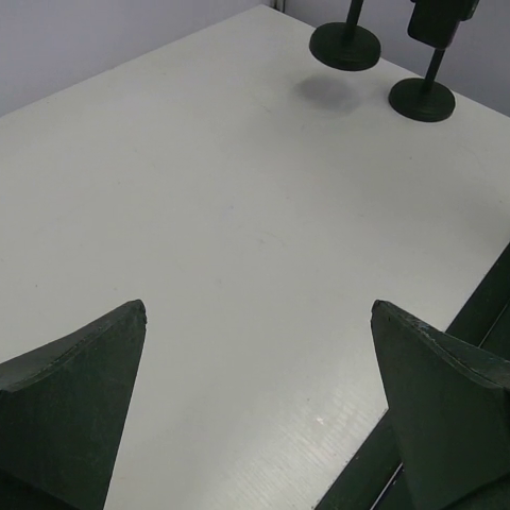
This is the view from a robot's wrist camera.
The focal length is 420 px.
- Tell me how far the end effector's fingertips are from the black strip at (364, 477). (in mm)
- 301 millimetres.
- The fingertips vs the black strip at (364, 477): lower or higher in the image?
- Higher.
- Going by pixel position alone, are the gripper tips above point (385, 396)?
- Yes.
